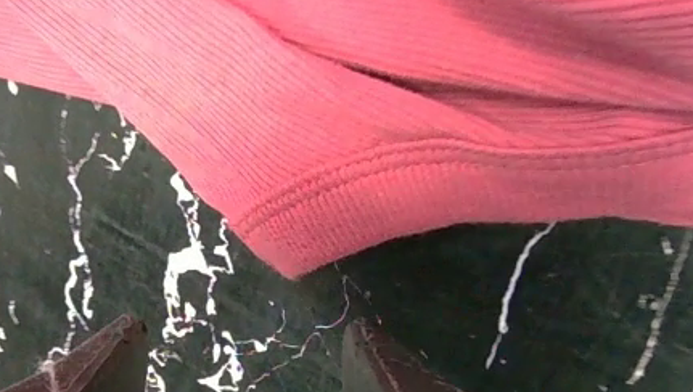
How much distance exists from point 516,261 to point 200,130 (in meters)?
0.08

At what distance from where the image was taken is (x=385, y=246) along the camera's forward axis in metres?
0.17

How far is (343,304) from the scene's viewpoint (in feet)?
0.57

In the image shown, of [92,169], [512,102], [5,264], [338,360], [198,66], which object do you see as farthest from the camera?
[5,264]

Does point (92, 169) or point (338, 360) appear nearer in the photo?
point (338, 360)

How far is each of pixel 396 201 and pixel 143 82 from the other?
7.0 centimetres

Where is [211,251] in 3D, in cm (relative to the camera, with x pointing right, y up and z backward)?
(-3.7, -1.5, -18.9)

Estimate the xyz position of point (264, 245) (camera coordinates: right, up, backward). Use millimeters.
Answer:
(-20, -12, -162)

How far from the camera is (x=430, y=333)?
16.5cm

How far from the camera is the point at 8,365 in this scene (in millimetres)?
247

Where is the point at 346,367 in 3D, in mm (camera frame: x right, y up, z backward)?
(0, -33, -133)

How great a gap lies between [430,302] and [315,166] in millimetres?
43

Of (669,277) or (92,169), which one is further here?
(92,169)

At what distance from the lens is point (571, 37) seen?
0.12 metres

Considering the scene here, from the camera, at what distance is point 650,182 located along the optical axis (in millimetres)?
127

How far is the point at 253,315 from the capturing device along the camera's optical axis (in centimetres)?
18.8

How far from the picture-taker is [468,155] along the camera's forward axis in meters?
0.14

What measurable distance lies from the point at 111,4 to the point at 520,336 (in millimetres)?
123

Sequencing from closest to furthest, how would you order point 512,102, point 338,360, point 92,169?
point 512,102, point 338,360, point 92,169

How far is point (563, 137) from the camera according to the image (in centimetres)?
13.0

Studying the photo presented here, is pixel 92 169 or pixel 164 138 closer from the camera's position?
pixel 164 138

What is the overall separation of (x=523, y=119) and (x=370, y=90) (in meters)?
0.03

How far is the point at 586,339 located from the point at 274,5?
0.10 metres
